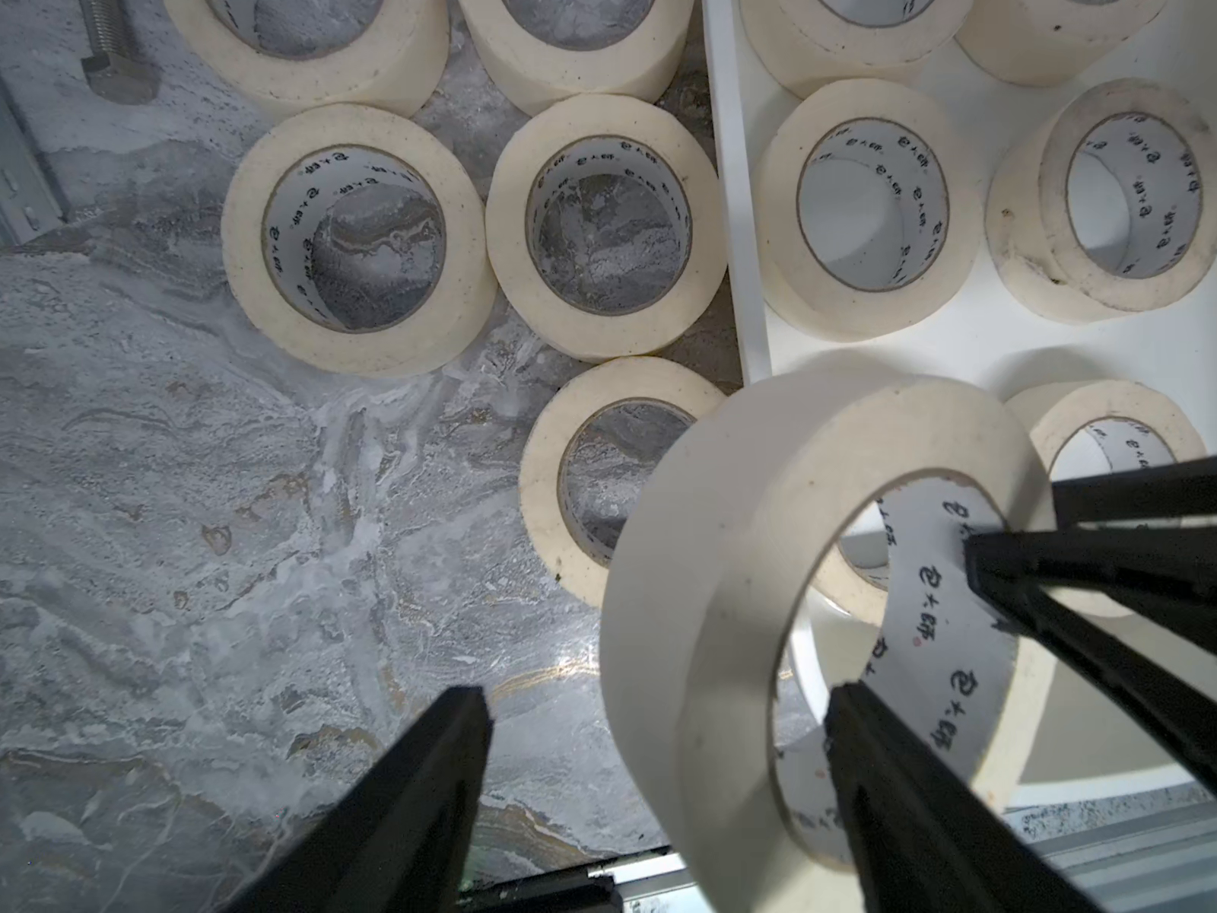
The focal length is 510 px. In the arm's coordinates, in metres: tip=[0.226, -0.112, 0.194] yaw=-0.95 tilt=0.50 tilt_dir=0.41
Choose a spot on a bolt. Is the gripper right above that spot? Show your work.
Bolt: pixel (109, 49)
Going straight down, the gripper lands at: (621, 533)
Gap right in the image ~ -0.241 m
Gap up in the image ~ 0.222 m
Image right, in the arm's axes = (cos(yaw), sin(yaw)) = (cos(-0.95), sin(-0.95)) = (0.582, -0.813)
Image up, in the arm's axes = (-sin(yaw), cos(yaw)) = (0.813, 0.582)
Move = gap right * image right + gap up * image up = -0.241 * (0.582, -0.813) + 0.222 * (0.813, 0.582) = (0.040, 0.325) m
New position = tip + move = (0.226, -0.112) + (0.040, 0.325) = (0.266, 0.213) m
Length of the move = sqrt(0.040**2 + 0.325**2) = 0.327 m
Lined up (within 0.02 m)? 0.327 >= 0.02, so no
